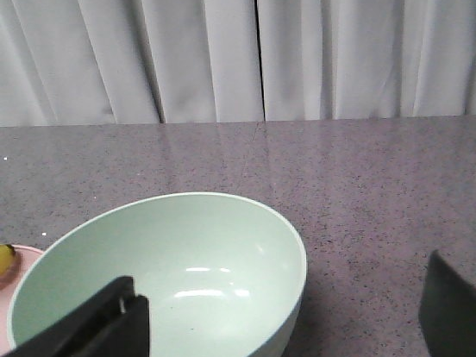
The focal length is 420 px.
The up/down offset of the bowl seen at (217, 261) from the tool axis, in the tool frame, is 13.4 cm down.
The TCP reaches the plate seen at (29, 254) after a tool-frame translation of 25.4 cm left, 14.8 cm down and 28.6 cm forward.
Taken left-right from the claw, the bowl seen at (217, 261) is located 5.7 cm left.
